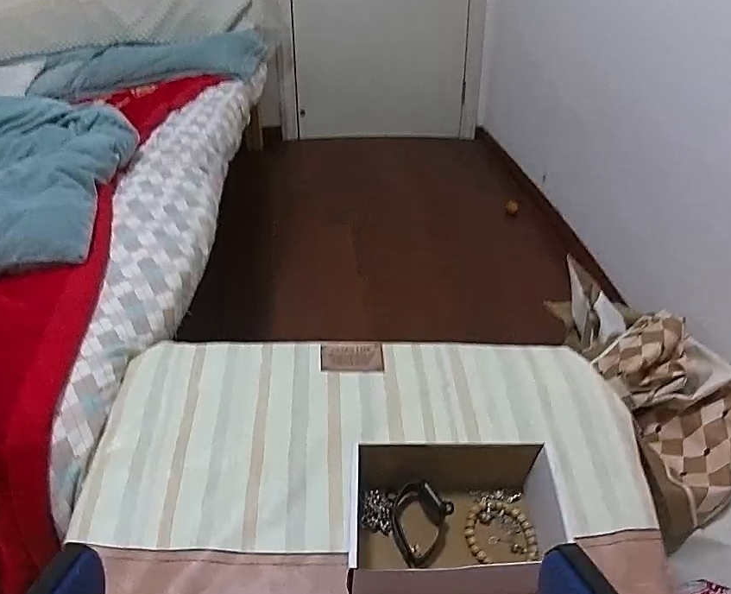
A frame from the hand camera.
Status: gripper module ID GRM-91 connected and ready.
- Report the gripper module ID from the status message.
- GRM-91
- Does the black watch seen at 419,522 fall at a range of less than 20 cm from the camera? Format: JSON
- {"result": false}
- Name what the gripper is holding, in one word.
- Nothing
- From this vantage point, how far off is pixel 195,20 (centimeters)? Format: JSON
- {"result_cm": 194.8}
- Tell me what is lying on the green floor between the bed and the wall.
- The floor is dark reddish-brown; a small orange object is on it.
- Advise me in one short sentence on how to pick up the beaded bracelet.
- Grip it gently by a few beads and lift it slowly so it doesn't snag on the jewellery beside it.
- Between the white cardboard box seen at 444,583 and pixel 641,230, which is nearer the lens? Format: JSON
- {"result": "white cardboard box seen at 444,583"}
